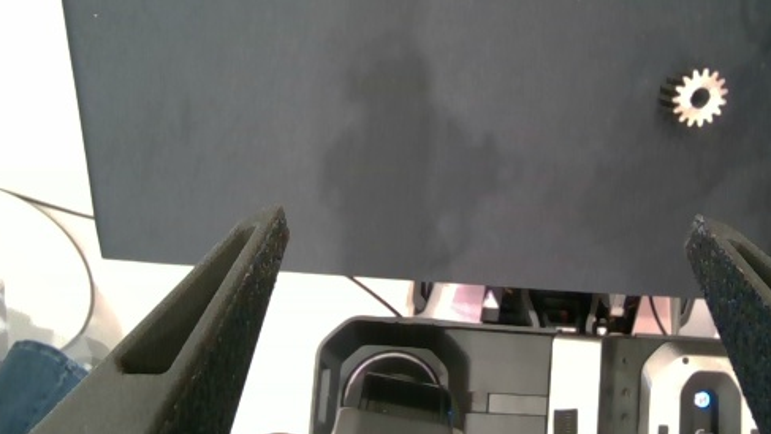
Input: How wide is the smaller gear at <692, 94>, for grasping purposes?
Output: ~0.043 m
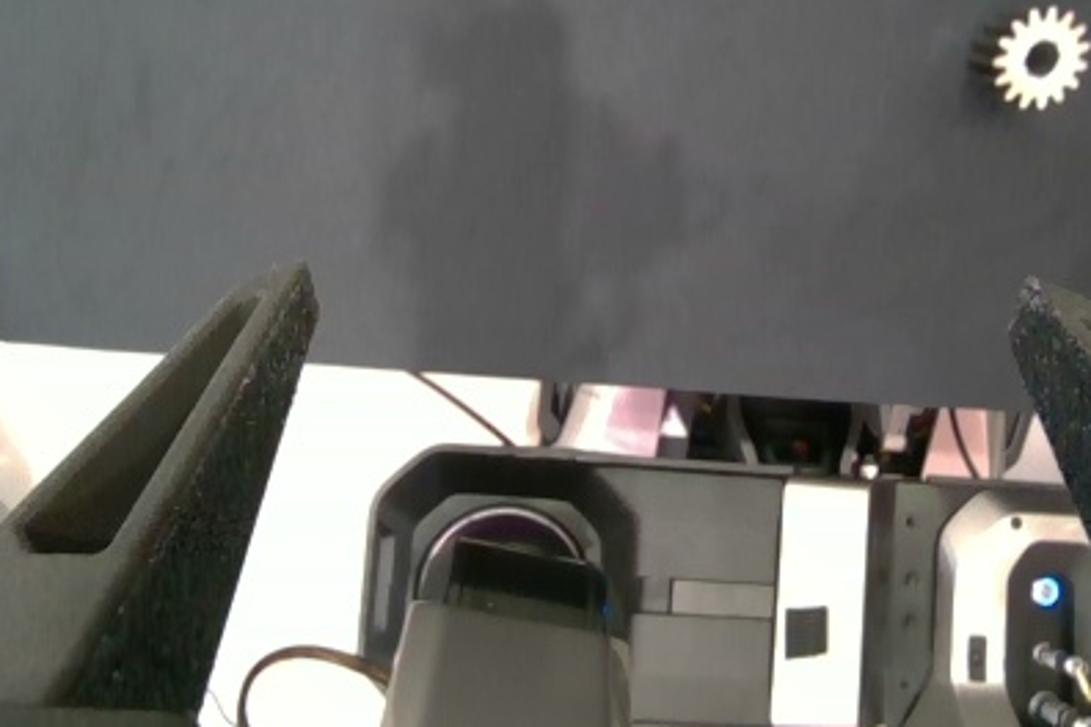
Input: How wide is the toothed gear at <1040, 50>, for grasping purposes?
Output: ~0.041 m
